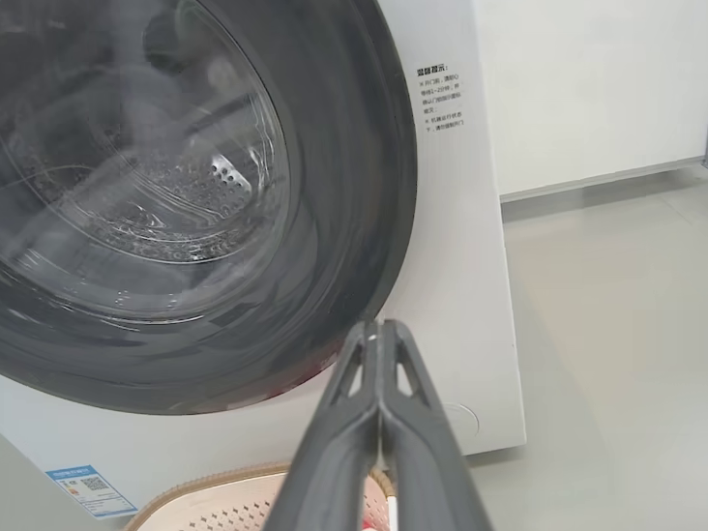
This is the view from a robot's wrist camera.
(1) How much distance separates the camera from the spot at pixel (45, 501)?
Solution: Seen from the camera, the spot at pixel (45, 501) lies at a depth of 0.804 metres.
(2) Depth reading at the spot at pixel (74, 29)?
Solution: The spot at pixel (74, 29) lies at roughly 0.393 metres from the camera.
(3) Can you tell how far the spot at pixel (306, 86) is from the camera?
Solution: From the lens, the spot at pixel (306, 86) is about 0.366 metres away.
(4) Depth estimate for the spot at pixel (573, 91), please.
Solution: The estimated depth of the spot at pixel (573, 91) from the camera is 0.939 metres.
